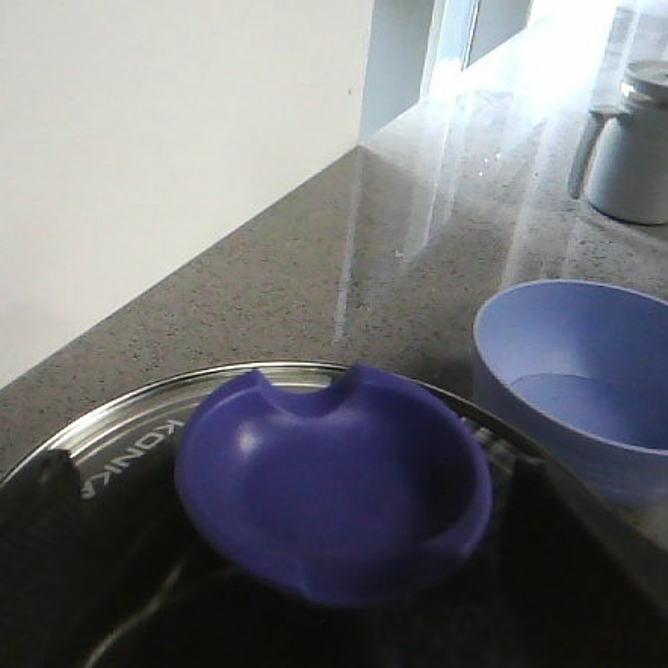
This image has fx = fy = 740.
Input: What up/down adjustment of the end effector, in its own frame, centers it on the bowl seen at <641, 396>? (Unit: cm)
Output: Down 15 centimetres.
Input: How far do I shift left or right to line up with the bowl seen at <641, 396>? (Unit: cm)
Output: Right 21 centimetres.
